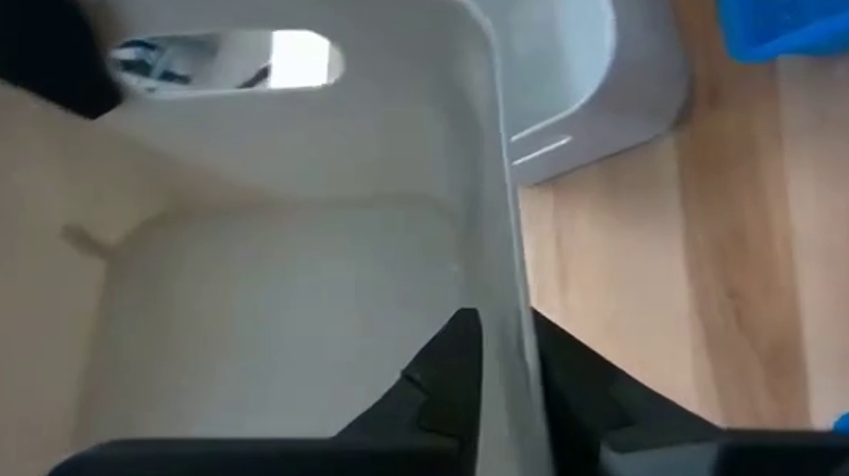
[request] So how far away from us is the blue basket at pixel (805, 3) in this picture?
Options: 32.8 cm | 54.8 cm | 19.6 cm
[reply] 19.6 cm
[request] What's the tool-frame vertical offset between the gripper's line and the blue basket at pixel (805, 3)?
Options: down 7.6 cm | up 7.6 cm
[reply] up 7.6 cm
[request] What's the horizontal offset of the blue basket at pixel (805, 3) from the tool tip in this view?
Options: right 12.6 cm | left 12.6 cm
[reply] right 12.6 cm
